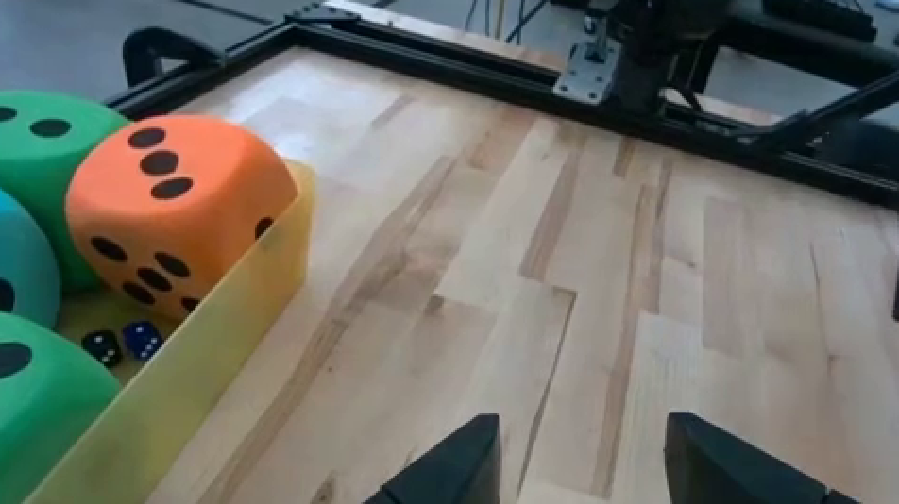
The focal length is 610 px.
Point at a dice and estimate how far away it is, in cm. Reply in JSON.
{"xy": [184, 187], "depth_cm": 27.9}
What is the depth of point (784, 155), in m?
0.614
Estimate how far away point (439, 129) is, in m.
0.558
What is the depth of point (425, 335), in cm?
36.2
